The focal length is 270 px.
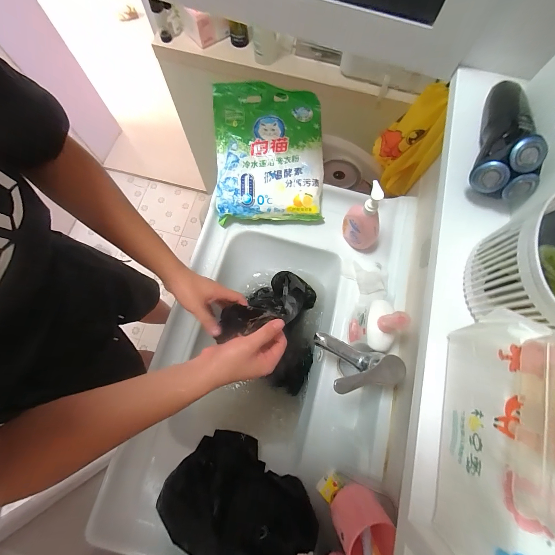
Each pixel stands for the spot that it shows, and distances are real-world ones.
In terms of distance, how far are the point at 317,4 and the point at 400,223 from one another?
441mm

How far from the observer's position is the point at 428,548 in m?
0.184

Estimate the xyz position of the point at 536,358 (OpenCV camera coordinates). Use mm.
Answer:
(155, 49, 159)

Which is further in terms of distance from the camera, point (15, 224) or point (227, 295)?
point (227, 295)

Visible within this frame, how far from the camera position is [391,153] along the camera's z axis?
2.192ft

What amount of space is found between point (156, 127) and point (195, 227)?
3.069ft

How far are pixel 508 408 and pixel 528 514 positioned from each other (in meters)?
0.052

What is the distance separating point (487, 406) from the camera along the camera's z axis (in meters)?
0.180

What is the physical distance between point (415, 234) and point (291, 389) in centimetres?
45.5

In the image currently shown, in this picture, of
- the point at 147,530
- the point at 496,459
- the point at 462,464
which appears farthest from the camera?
the point at 147,530

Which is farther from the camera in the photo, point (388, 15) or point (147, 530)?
point (147, 530)

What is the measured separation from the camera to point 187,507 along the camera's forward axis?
461 millimetres

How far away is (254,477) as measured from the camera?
478 millimetres

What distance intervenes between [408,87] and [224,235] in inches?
25.15

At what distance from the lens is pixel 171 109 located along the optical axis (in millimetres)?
2230

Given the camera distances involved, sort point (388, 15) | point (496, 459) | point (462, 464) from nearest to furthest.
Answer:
point (496, 459), point (462, 464), point (388, 15)

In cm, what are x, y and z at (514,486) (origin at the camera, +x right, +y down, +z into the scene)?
(13.3, 11.8, 14.9)

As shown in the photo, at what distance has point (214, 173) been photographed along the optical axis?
1.262 metres

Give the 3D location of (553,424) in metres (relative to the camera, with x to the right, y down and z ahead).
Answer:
(0.151, 0.080, 0.145)

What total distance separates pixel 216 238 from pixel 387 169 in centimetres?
48.1

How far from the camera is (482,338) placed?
198 mm

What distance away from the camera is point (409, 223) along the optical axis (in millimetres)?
618

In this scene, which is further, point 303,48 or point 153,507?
point 303,48
